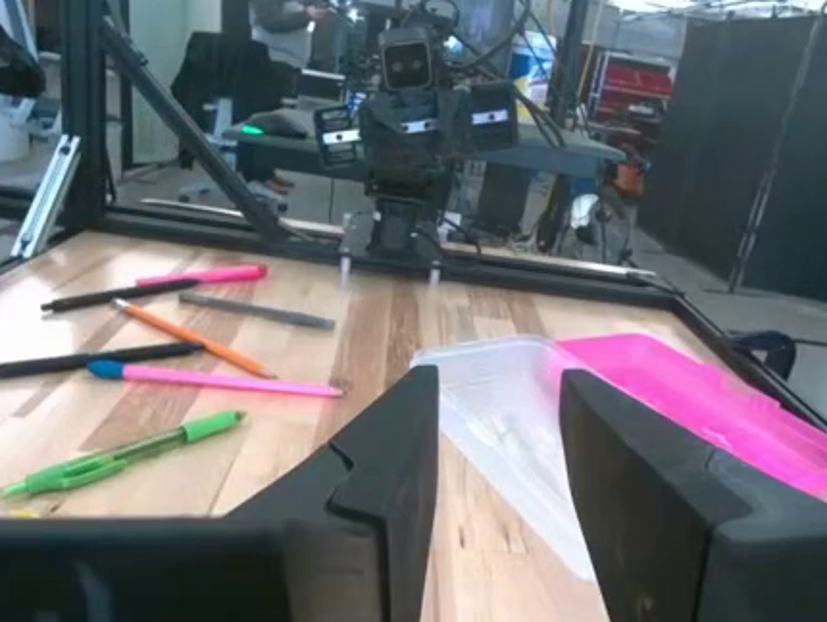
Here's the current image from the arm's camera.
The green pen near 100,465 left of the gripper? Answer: yes
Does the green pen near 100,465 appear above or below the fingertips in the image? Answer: below
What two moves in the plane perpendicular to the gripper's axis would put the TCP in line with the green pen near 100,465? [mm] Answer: left: 201 mm / down: 161 mm
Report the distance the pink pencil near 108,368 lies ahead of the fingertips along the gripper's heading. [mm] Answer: approx. 294 mm
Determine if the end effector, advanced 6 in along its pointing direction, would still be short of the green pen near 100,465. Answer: yes
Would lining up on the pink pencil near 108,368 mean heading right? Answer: no
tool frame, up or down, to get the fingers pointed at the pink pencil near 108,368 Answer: down
